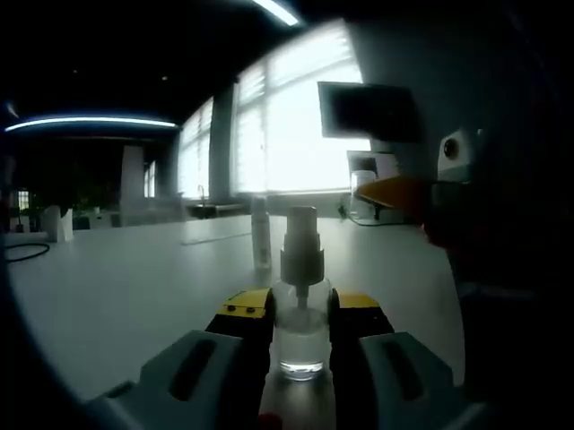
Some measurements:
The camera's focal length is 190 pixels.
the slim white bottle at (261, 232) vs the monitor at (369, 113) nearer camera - the slim white bottle
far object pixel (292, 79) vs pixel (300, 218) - pixel (292, 79)
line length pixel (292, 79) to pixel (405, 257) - 197.7 cm
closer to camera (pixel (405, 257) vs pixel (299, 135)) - pixel (405, 257)
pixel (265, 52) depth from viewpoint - 190.6 cm
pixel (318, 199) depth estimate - 157.0 cm
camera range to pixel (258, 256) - 29.6 cm
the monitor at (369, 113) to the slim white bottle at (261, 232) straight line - 98.6 cm
